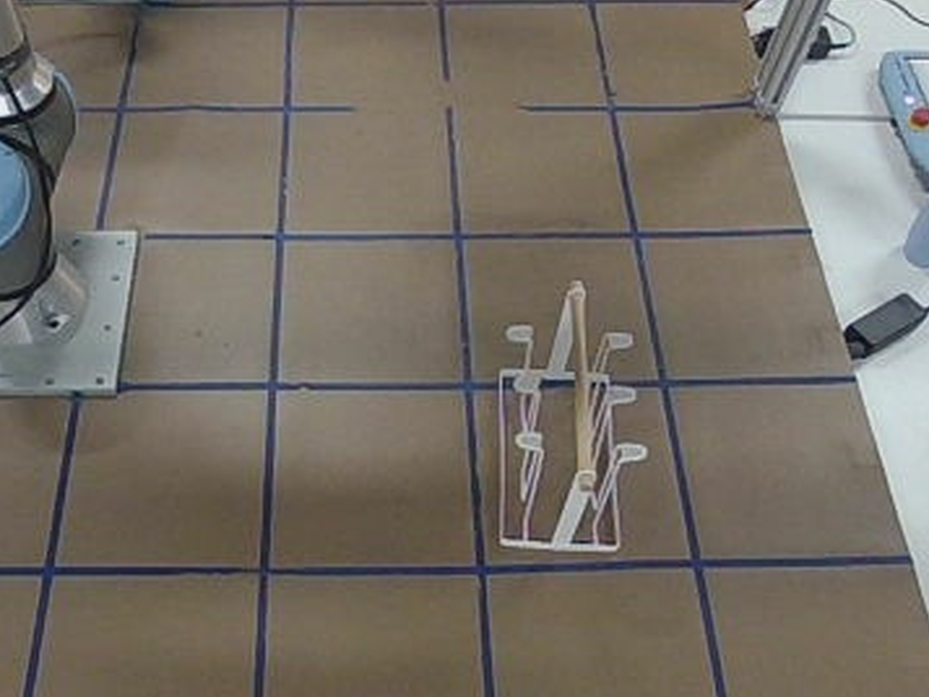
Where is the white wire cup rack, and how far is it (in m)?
(558, 420), 1.143 m
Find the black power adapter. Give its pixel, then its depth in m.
(862, 336), 1.274 m
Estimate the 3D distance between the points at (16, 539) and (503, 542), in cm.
54.8
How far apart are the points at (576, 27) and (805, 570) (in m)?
0.921
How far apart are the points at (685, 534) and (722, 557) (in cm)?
4.6
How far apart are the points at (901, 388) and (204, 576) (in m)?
0.929
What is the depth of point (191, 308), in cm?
124.5
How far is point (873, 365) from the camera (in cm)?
128.4
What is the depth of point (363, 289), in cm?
125.7
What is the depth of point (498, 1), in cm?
154.5
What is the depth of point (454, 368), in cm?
119.2
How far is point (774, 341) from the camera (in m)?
1.203
